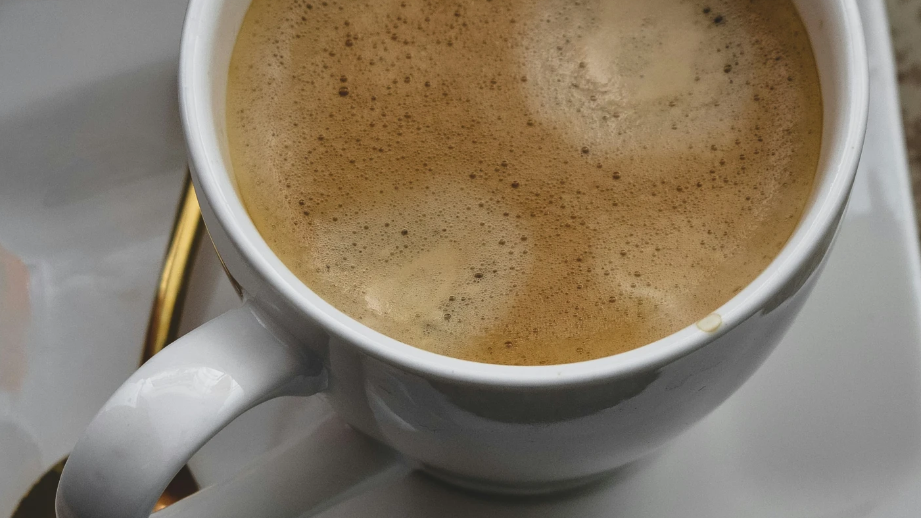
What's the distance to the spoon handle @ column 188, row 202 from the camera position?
32.2 centimetres.
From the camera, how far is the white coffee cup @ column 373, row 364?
25.6 centimetres.
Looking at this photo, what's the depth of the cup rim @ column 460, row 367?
25.2 centimetres.
